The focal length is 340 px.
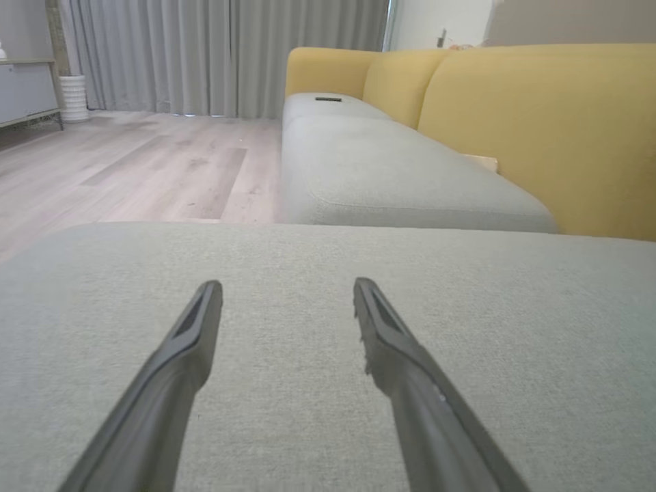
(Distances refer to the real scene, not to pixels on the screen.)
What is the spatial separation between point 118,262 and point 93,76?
13.244ft

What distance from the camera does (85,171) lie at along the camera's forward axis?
1.64 metres

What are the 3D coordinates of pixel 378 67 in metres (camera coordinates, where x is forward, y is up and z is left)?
(2.399, 1.236, -0.344)

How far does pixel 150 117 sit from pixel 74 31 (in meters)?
1.13

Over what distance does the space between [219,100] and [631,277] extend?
3.79 meters

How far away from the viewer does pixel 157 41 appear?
3164 mm

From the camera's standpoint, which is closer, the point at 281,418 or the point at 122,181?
the point at 281,418

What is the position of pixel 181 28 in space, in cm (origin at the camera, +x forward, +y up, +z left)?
(313.7, 213.5, 142.6)

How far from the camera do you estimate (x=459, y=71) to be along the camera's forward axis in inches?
52.63

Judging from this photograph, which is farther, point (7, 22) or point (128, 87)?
point (128, 87)

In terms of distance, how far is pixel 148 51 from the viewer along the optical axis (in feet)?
10.46

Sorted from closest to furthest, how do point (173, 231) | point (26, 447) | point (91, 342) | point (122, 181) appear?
point (26, 447) → point (91, 342) → point (173, 231) → point (122, 181)

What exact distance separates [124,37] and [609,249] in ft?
13.45

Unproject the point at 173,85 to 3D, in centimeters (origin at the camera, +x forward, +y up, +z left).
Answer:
(335.9, 169.4, 160.9)

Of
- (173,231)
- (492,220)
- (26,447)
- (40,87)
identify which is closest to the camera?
(26,447)

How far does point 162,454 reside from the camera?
56 mm

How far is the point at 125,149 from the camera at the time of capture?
2.08 metres

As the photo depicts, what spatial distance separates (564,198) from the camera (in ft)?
2.65

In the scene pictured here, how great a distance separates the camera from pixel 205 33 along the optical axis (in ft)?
10.49

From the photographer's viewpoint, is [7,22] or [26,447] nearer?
[26,447]

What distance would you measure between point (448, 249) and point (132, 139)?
260.0cm

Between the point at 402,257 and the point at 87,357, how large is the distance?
32.2cm

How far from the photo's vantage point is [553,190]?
2.764ft
